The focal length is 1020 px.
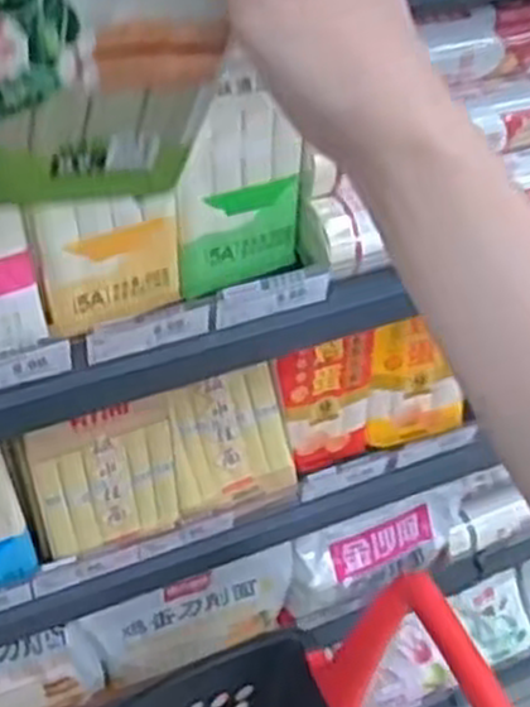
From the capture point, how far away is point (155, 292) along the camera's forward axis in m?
0.827

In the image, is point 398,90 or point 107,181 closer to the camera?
point 398,90

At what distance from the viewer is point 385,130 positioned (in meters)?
0.339

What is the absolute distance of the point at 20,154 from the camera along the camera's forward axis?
0.395 metres

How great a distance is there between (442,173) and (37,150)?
0.524ft

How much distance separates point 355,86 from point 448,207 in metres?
0.053

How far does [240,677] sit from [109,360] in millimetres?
520

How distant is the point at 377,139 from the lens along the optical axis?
13.46 inches

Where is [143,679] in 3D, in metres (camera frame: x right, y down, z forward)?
(-0.146, 0.390, 1.209)

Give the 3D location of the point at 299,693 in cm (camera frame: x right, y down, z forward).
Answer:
(3.7, 37.1, 110.9)

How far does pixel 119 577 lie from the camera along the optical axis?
103.5 cm

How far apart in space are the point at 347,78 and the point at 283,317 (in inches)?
20.87

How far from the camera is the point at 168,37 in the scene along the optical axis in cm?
35.7

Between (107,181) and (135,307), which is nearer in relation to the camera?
(107,181)

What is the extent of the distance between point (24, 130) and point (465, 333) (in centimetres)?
18.2

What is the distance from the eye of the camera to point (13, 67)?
0.348m

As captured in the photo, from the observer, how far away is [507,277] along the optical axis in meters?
0.351

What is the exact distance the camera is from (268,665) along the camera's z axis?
1144 millimetres

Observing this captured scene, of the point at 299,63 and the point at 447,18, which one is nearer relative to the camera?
the point at 299,63

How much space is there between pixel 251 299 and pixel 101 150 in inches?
16.32

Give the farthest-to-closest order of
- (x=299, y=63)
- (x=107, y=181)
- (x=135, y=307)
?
(x=135, y=307)
(x=107, y=181)
(x=299, y=63)

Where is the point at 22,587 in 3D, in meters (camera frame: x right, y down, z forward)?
(-0.235, 0.225, 0.972)

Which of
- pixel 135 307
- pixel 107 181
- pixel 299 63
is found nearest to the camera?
pixel 299 63
